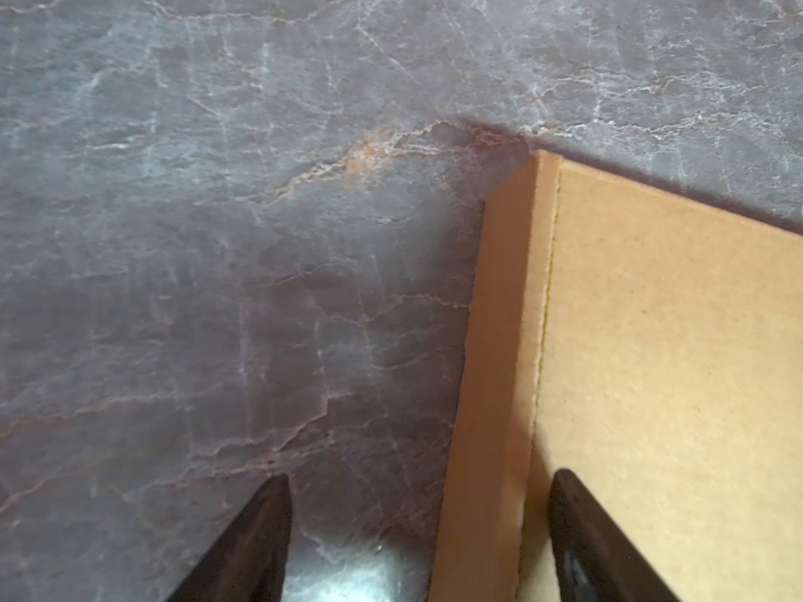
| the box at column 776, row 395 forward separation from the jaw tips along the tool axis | 2.7 centimetres. |
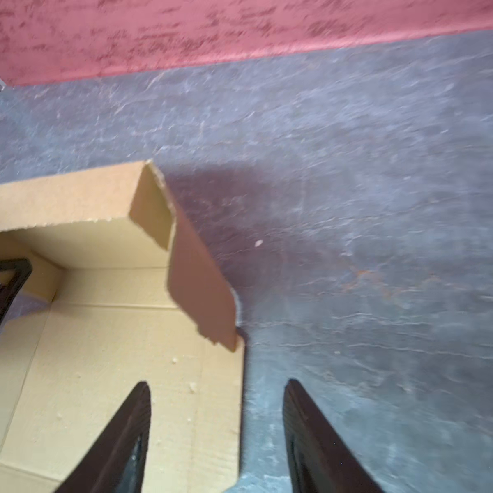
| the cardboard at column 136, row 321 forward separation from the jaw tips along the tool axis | 15.3 centimetres. |
